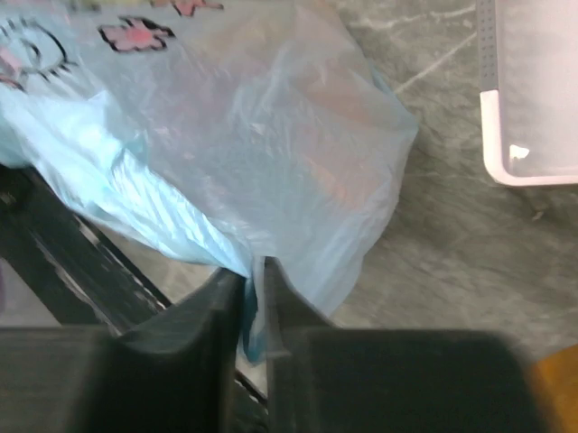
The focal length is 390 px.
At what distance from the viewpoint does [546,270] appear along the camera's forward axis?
319 millimetres

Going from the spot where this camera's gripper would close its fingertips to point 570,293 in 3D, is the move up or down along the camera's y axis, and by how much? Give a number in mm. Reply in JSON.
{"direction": "down", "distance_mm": 42}

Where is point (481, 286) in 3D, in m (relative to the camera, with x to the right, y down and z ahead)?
(0.159, 0.058, 0.333)

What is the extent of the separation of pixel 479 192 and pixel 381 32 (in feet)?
0.57

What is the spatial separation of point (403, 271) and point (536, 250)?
0.10m

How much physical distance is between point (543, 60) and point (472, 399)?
0.37 meters

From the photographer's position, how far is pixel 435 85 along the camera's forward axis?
353 millimetres

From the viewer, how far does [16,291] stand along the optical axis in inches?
19.55

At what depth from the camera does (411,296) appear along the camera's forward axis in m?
0.35

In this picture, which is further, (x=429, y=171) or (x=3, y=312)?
(x=3, y=312)

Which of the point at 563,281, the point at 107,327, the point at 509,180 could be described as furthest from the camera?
the point at 107,327

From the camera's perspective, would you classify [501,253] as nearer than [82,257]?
Yes

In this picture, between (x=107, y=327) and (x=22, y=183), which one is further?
(x=22, y=183)

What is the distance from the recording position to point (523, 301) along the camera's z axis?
32.3 cm

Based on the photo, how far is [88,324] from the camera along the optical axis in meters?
0.45

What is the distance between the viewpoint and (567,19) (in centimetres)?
31.7

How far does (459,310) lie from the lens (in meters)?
0.34

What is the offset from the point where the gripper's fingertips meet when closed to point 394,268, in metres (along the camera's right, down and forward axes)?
(0.107, 0.028, 0.206)

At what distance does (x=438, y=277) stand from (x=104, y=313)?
0.37 m

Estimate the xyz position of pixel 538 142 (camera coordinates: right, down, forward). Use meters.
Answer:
(0.197, -0.059, 0.319)

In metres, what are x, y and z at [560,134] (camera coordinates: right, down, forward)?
(0.211, -0.064, 0.315)

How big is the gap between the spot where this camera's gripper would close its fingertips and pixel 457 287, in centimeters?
24.9

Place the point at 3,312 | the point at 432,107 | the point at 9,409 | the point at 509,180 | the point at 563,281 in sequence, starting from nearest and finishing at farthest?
the point at 9,409
the point at 509,180
the point at 563,281
the point at 432,107
the point at 3,312

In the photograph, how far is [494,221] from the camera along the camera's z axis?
0.33m

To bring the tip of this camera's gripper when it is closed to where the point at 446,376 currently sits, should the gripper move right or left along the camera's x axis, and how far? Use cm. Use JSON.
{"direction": "right", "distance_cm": 2.7}

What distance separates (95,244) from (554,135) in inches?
18.83

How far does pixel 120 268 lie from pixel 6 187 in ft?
0.73
